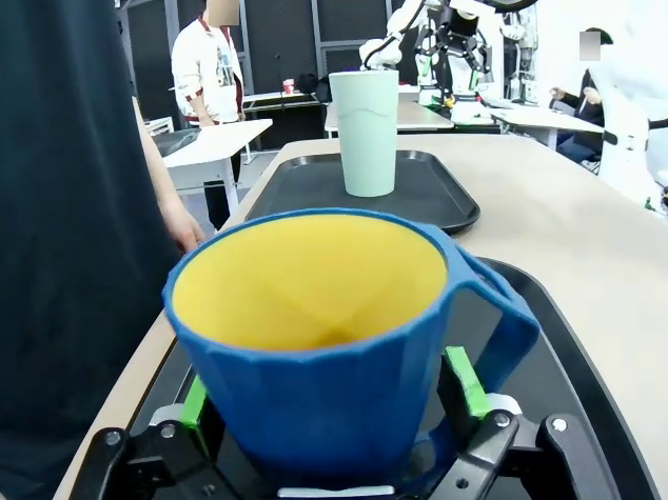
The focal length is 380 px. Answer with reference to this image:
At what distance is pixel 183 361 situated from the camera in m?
0.225

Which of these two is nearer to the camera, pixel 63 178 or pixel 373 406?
pixel 373 406

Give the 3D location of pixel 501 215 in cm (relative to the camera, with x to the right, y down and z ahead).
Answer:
(19.2, -4.1, 41.0)

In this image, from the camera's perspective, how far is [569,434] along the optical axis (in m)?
0.077

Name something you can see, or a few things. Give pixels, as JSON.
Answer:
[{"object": "blue mug", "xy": [335, 334]}]

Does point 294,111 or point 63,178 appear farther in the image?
point 294,111

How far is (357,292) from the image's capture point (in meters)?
0.134

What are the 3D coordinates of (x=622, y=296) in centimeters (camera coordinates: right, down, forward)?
(24.0, 3.8, 25.2)

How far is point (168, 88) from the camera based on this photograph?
443.3cm

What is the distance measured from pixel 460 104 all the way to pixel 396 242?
186.7 cm

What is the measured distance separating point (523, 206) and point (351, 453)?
42.9 centimetres

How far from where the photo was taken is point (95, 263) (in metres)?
0.279

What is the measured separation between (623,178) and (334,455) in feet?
2.953

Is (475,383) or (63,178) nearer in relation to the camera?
(475,383)

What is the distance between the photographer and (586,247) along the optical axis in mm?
328

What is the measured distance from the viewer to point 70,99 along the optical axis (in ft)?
0.790

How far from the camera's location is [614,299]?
0.820 ft

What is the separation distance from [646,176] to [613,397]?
0.791 meters
